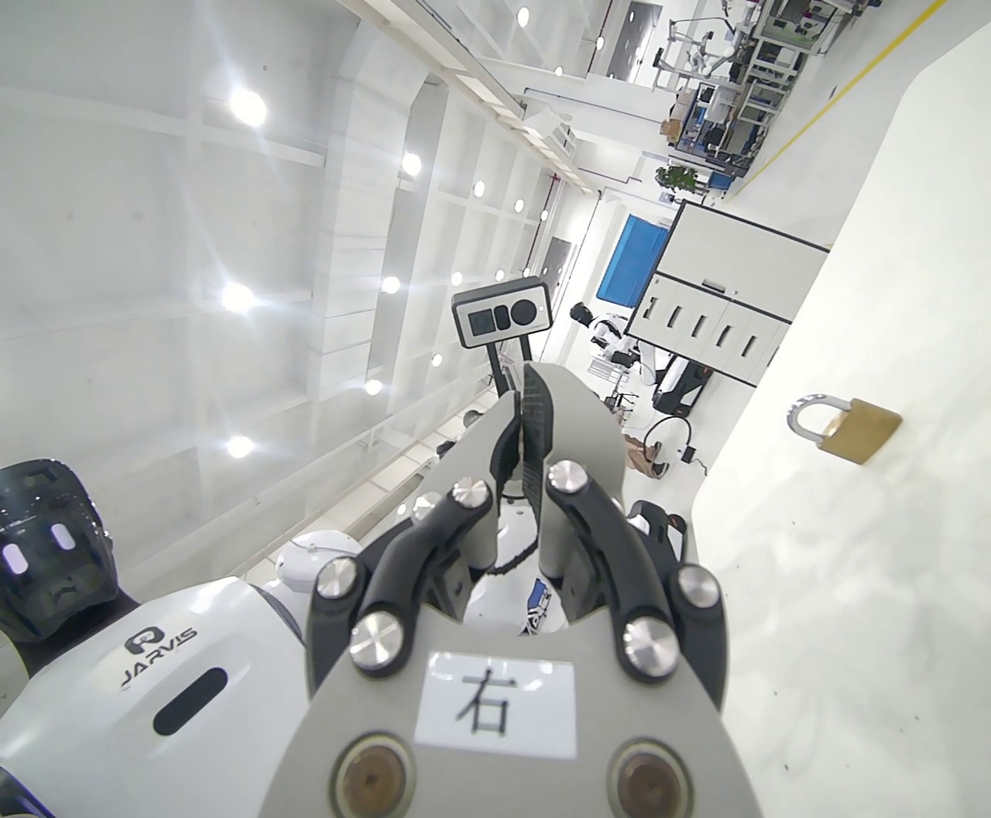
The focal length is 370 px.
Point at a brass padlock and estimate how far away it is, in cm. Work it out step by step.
Location: (862, 427)
Edge pixels: (831, 453), (850, 401)
Size in the image = √((850 - 831)² + (453 - 401)²) = 55 px
True size ≈ 4.3 cm
Depth = focal length · true size / size in the image = 370 · 4.3 / 55 = 28.9 cm
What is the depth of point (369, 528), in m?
5.577
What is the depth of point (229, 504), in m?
4.074
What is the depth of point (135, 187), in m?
2.376
